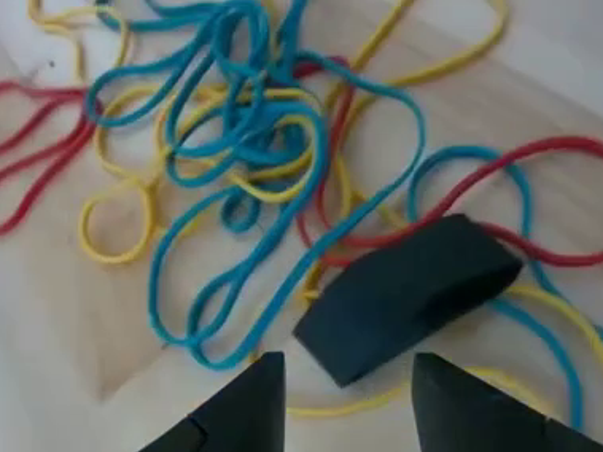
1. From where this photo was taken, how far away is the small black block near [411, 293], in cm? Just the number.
11.4
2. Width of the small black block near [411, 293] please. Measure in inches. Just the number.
0.9
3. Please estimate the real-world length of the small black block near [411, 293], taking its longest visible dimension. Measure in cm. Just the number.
5.3
